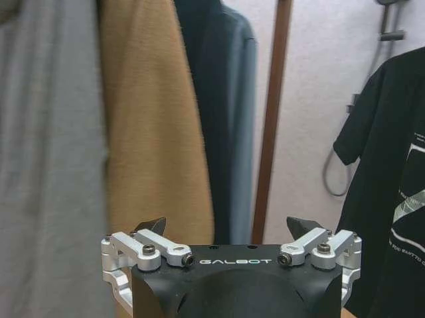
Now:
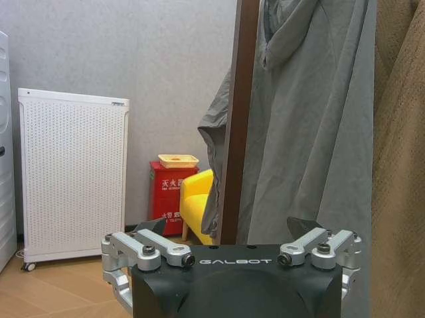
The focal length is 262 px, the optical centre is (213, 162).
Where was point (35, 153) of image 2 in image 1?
out of view
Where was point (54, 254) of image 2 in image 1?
out of view
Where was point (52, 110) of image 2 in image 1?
out of view
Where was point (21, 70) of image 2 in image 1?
out of view
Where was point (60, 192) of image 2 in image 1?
out of view
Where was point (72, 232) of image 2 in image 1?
out of view
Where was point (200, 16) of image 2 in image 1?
out of view
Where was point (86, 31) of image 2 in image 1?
out of view
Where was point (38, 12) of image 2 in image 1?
out of view
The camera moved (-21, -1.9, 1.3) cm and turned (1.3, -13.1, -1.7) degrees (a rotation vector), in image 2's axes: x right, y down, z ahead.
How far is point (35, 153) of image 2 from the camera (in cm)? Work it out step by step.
Match in image 1: out of view, so can't triangulate
Estimated depth ≈ 134.4 cm
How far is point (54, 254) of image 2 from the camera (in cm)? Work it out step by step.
Match in image 1: out of view, so can't triangulate
Estimated depth ≈ 148.9 cm
